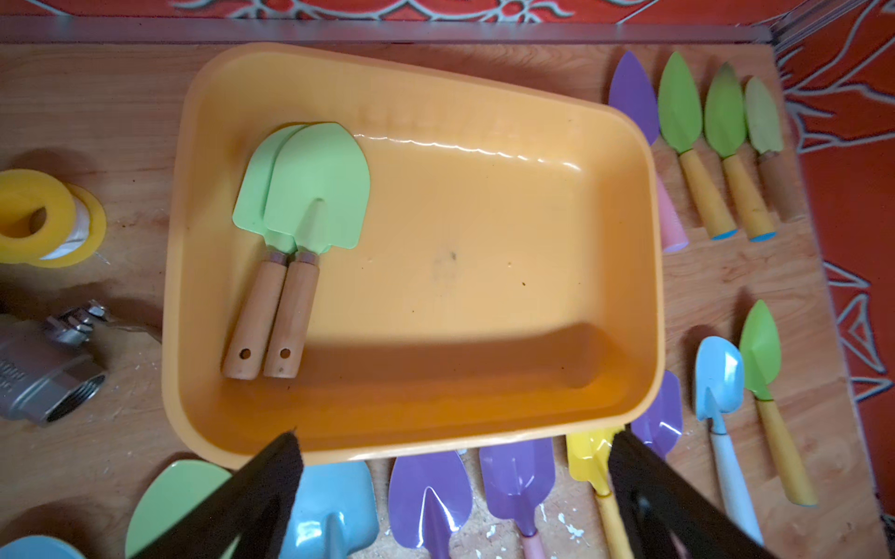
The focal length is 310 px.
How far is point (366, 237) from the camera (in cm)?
27.1
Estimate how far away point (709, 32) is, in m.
0.45
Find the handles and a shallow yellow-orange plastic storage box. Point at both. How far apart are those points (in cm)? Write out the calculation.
Handles: pixel (290, 315), depth ≈ 22.7 cm
Shallow yellow-orange plastic storage box: pixel (484, 270), depth ≈ 30.1 cm
Gap across the image ≈ 15.0 cm
Depth gap = 30.1 - 22.7 = 7.4 cm
Distance = sqrt(gap across the image^2 + depth gap^2) = sqrt(15.0^2 + 7.4^2) = 16.7 cm
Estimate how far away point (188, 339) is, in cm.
18.2
